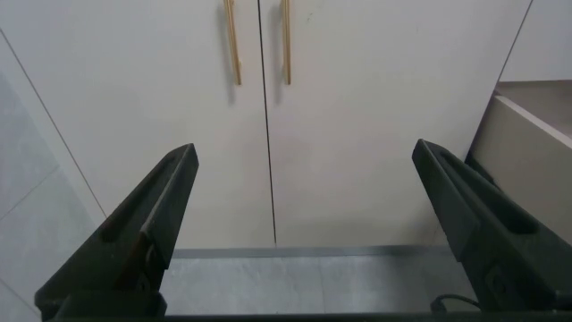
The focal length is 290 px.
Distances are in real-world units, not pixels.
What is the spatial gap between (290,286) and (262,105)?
534 millimetres

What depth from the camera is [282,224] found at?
729mm

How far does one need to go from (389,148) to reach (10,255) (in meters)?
0.718

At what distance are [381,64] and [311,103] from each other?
5.23 inches

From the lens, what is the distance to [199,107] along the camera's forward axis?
52.7cm

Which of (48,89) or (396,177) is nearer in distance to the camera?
(48,89)

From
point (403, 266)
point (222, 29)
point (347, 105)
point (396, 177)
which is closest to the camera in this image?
point (222, 29)

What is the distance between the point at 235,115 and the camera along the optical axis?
0.539 m

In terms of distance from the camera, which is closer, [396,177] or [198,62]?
[198,62]

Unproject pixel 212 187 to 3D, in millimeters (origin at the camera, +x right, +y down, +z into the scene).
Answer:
(-163, 53, 645)

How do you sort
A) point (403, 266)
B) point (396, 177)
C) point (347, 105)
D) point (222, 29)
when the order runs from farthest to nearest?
point (403, 266) → point (396, 177) → point (347, 105) → point (222, 29)

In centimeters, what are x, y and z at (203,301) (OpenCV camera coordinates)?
(-22.3, 37.3, 78.0)

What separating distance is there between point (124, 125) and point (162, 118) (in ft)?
0.246

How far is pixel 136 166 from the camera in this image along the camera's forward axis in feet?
1.980

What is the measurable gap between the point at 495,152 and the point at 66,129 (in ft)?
2.677

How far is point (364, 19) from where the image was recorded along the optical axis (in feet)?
1.453

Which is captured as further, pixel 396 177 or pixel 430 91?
pixel 396 177

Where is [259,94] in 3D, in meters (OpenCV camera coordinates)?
(-0.046, -0.122, 0.514)

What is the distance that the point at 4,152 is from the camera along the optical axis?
0.484 metres

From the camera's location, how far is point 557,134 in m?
0.430

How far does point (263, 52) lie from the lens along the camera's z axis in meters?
0.471

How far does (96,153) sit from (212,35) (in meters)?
0.345

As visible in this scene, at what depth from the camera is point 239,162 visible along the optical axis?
0.604 m
